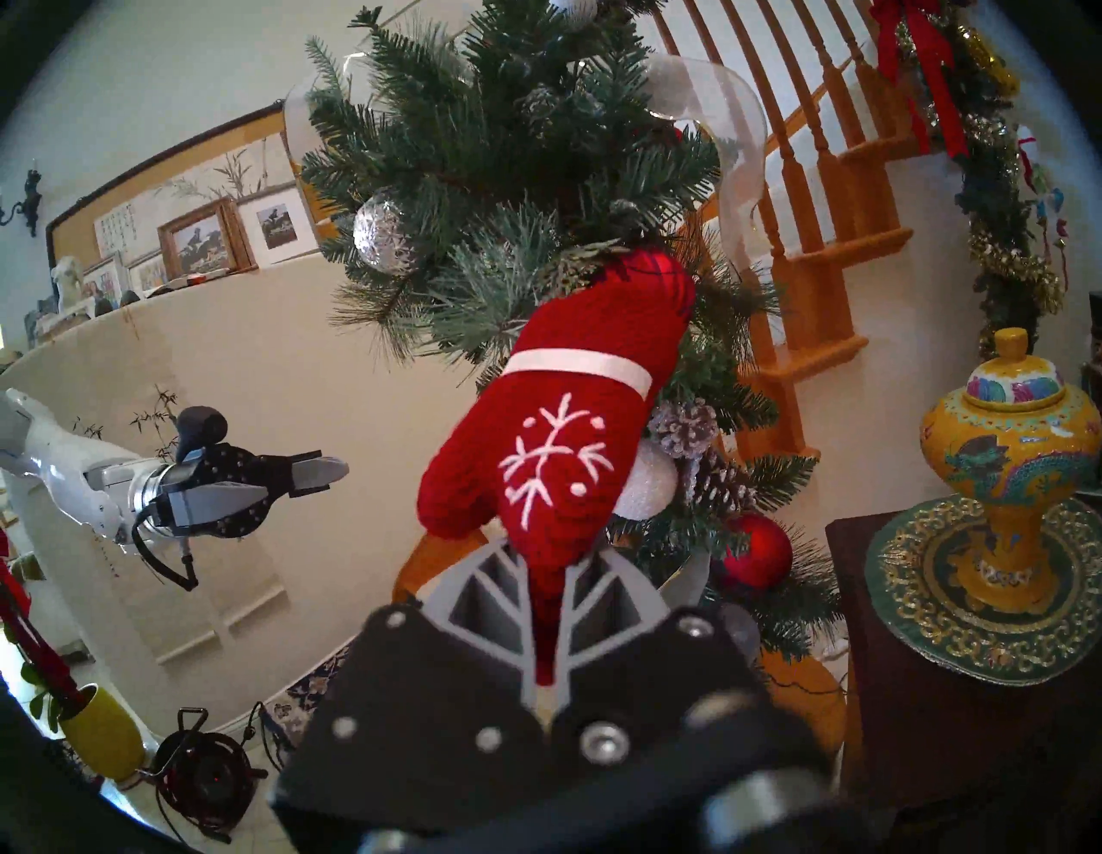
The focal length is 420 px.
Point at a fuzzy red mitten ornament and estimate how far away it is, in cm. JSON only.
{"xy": [541, 455], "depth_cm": 10.5}
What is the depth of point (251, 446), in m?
1.318
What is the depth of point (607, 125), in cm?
27.7
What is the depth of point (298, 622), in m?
1.383
